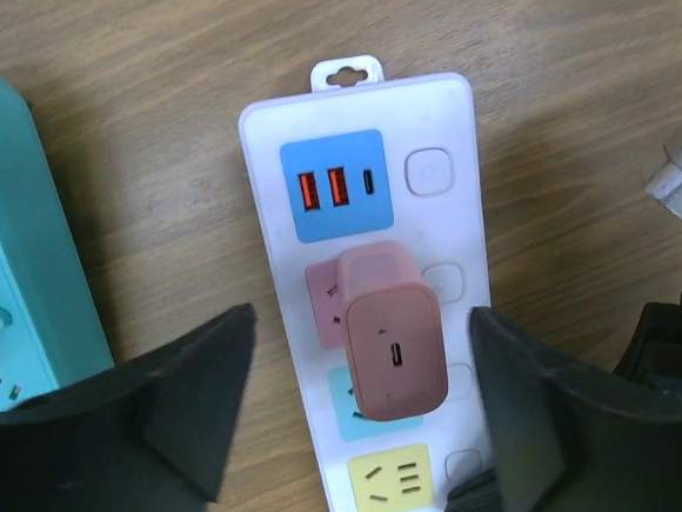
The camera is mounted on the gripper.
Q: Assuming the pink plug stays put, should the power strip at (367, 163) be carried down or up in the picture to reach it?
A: down
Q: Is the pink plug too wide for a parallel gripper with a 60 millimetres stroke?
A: no
